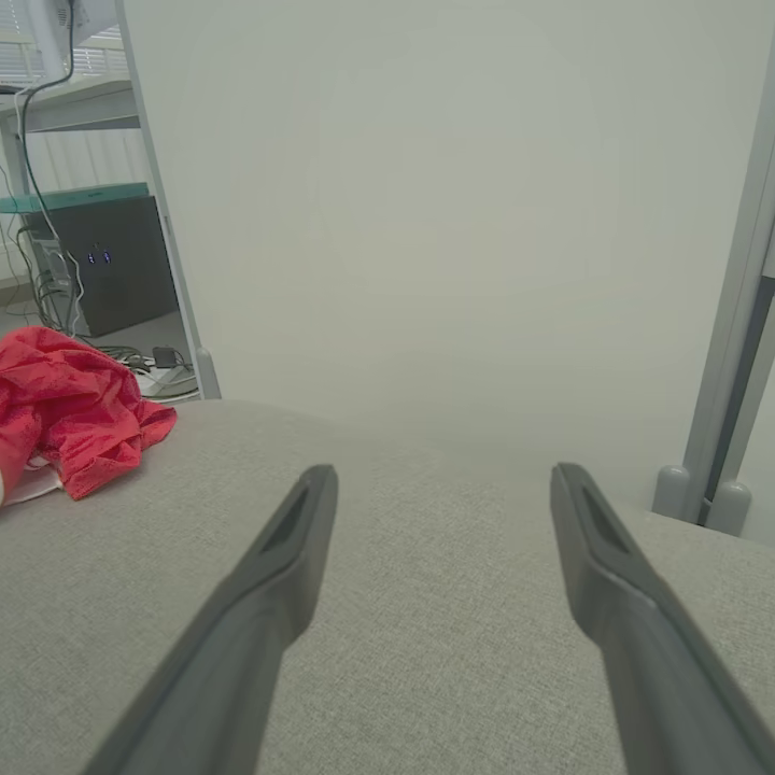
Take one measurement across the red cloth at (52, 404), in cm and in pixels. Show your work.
True size ~ 14.4 cm
Edges: (12, 332), (99, 487)
Size in the image = sqrt((99 - 12)**2 + (487 - 332)**2) = 178 px
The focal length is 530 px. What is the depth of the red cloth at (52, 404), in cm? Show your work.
Distance = focal length * true size / size in the image = 530 * 14.4 / 178 = 42.9 cm
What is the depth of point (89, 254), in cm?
182.2
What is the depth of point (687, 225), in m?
0.571
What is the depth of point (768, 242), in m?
0.544
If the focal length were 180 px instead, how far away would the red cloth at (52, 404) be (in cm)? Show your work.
Distance = focal length * true size / size in the image = 180 * 14.4 / 178 = 14.6 cm
